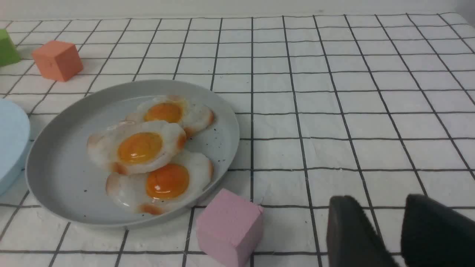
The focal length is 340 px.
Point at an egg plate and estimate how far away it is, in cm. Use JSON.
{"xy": [55, 166], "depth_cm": 30.0}
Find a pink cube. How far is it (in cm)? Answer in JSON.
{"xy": [229, 226], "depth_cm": 22.0}
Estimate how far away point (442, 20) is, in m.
0.51
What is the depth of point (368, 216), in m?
0.26
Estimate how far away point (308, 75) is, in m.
0.41
